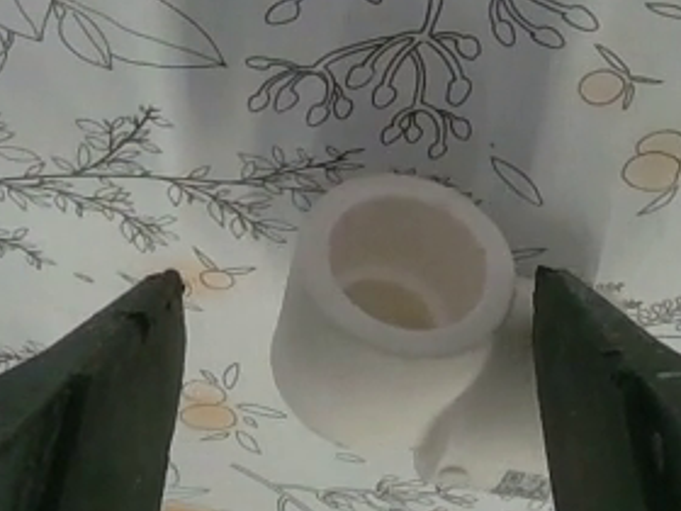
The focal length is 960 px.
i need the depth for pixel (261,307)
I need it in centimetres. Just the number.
18.6
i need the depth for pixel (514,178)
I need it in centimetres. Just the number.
15.5
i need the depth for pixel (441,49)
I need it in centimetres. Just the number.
13.6
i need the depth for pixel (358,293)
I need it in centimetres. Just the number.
14.9
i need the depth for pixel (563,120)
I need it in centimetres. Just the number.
14.5
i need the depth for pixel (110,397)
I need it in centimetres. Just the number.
10.8
